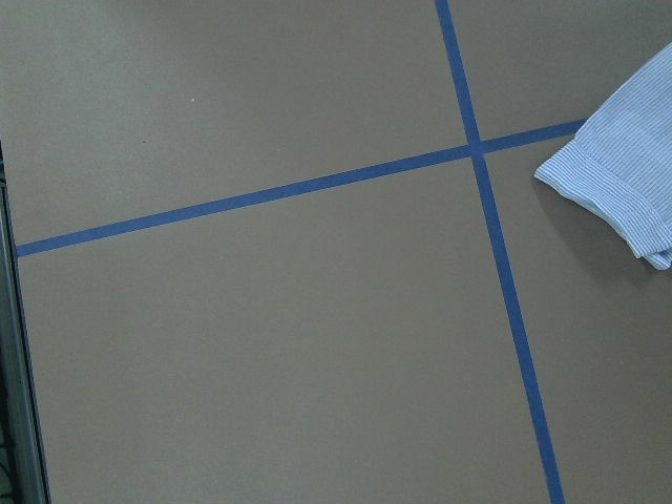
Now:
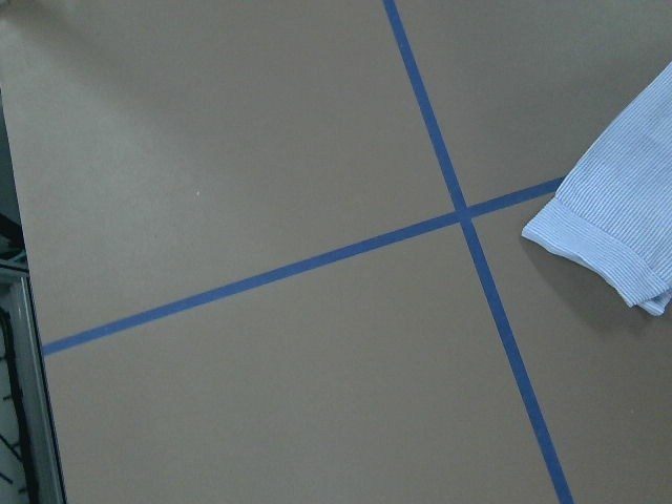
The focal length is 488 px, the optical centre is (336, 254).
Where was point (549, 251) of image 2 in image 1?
[561, 194]
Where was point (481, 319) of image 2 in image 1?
[482, 259]
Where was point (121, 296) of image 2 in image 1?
[103, 203]
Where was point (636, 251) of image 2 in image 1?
[651, 202]
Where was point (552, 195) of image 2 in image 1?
[571, 137]
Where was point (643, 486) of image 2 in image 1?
[622, 436]
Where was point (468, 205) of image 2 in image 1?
[482, 139]
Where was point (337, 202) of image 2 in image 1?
[343, 122]
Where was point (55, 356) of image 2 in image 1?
[29, 258]
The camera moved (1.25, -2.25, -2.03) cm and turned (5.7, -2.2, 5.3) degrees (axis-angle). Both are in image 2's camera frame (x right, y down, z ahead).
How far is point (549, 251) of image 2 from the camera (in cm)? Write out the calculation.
Match in image 1: (561, 194)
Lens distortion: small
With the camera's turn undone = (561, 194) rotated by (-5.7, 2.2, -5.3) degrees = (577, 221)
Shift in y = 221 − 251 = -30 px
Pixels from centre = 221 − 254 = -33 px
Depth = (focal length × move down − pixels from centre × move ahead) / shift = (488 × (-2.25) − (-33) × (-2.03)) / (-30) = (-1098 − 66.99) / (-30) = -1164.99 / (-30) = 38.8 cm
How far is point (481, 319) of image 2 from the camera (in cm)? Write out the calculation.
Match in image 1: (482, 259)
Lens distortion: small
With the camera's turn undone = (482, 259) rotated by (-5.7, 2.2, -5.3) degrees = (505, 293)
Shift in y = 293 − 319 = -26 px
Pixels from centre = 293 − 254 = 39 px
Depth = (focal length × move down − pixels from centre × move ahead) / shift = (488 × (-2.25) − 39 × (-2.03)) / (-26) = (-1098 − (-79.17)) / (-26) = -1018.83 / (-26) = 39.2 cm
